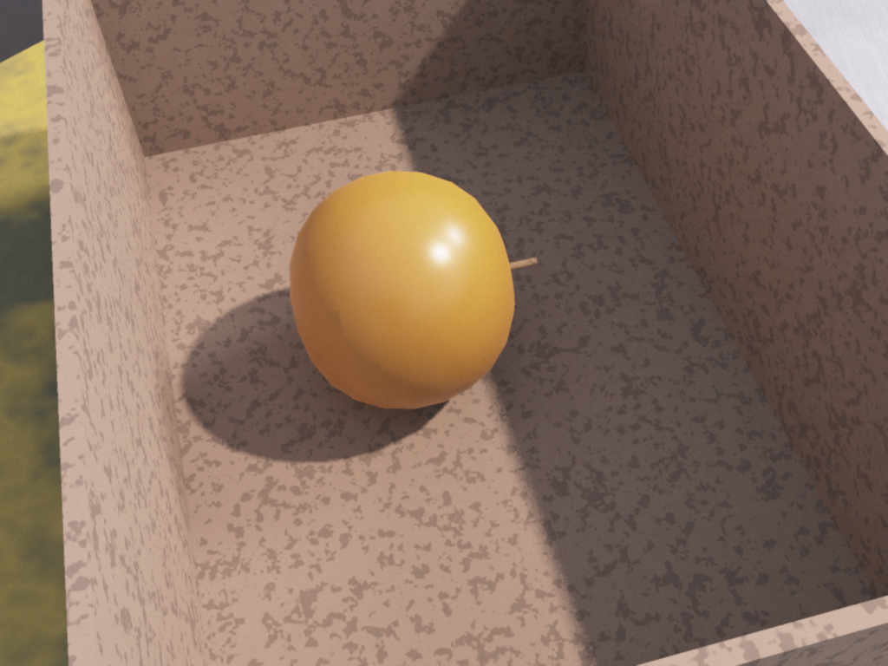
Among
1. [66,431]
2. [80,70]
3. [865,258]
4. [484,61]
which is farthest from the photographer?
[484,61]

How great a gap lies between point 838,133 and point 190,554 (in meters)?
0.217

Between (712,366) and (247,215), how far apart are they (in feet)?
0.609

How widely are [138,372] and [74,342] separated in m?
0.071

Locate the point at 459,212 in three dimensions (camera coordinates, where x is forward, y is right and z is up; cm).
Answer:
(30.7, 0.4, 3.5)

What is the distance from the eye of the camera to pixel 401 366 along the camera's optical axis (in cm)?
30.2

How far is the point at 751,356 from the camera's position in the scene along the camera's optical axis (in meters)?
0.350

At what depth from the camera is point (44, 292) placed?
0.390 m

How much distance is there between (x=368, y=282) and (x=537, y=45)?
0.621 ft

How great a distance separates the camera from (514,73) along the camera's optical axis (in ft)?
1.467

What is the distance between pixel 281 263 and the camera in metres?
0.392

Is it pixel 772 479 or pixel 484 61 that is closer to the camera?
pixel 772 479

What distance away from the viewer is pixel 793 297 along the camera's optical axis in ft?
1.021

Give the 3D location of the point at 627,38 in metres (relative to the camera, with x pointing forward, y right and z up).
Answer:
(0.396, 0.070, 0.112)

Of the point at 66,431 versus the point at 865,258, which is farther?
the point at 865,258

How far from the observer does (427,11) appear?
412 millimetres

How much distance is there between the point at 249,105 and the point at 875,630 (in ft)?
1.059

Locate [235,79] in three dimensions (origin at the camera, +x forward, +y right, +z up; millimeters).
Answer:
(413, -83, 101)

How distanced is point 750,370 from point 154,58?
24.8 centimetres

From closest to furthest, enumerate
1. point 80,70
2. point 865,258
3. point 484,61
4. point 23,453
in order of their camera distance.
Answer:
point 865,258 → point 80,70 → point 23,453 → point 484,61

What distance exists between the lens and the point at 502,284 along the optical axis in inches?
12.26

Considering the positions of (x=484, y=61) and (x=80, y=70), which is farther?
(x=484, y=61)

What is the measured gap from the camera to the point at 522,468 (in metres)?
0.333
